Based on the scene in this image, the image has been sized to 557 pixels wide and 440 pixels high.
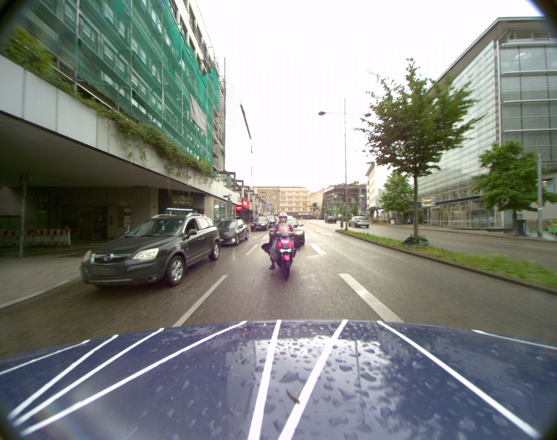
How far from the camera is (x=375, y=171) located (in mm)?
70503

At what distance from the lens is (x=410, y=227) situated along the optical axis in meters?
26.2

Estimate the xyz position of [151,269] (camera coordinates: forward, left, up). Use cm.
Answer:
(394, 259, -95)

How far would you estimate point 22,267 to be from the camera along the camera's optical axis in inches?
265

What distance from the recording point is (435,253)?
721cm

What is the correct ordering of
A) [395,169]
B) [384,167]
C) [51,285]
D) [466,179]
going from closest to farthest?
[51,285] < [395,169] < [384,167] < [466,179]

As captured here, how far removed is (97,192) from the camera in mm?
15832

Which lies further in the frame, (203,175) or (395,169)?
(203,175)

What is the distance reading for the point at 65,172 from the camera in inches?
445

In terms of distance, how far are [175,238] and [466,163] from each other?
125 feet

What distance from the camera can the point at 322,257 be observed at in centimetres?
784

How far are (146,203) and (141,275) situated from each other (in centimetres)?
1476

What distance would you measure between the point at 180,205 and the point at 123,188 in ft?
14.1

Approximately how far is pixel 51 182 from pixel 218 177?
1400 cm

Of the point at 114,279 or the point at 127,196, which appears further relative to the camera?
the point at 127,196

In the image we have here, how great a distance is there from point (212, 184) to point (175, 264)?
16.1 m

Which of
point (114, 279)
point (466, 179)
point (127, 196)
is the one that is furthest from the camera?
point (466, 179)

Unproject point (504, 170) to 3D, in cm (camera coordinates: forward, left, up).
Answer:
(1552, -1787, 408)

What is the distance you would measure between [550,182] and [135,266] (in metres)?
33.5

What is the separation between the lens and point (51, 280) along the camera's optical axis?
563 centimetres

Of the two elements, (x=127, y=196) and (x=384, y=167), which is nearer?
(x=384, y=167)

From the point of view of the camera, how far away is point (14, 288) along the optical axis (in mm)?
4848

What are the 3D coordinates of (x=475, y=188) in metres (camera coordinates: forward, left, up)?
(16.71, -16.73, 2.85)
